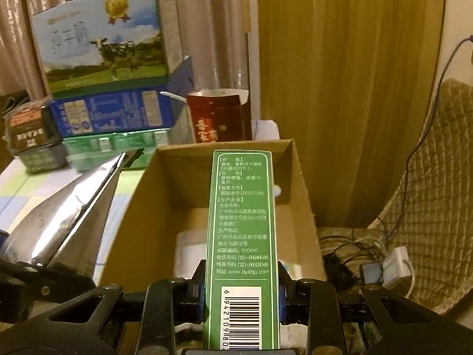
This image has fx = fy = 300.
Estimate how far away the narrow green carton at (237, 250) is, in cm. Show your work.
Real size ~ 2.7 cm
Opposite edges: (207, 250), (277, 250)
Apparent size = 277 - 207 = 70 px
Distance from the camera = focal length * real size / apparent size = 300 * 2.7 / 70 = 11.6 cm
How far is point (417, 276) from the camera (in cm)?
67.5
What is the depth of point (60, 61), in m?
0.461
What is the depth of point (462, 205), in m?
0.519
